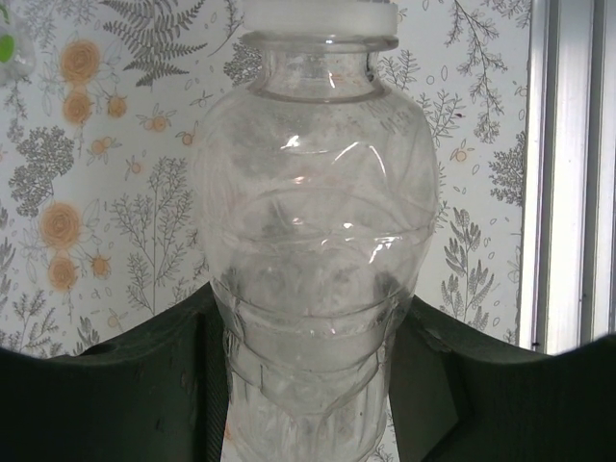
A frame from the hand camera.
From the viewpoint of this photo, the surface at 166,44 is 32.0 cm away.
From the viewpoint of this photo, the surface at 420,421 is 8.2 cm away.
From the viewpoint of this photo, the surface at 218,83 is 31.1 cm away.
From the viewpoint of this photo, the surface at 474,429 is 6.0 cm away.
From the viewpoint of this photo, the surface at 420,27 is 28.6 cm away.
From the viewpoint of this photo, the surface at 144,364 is 6.6 cm away.
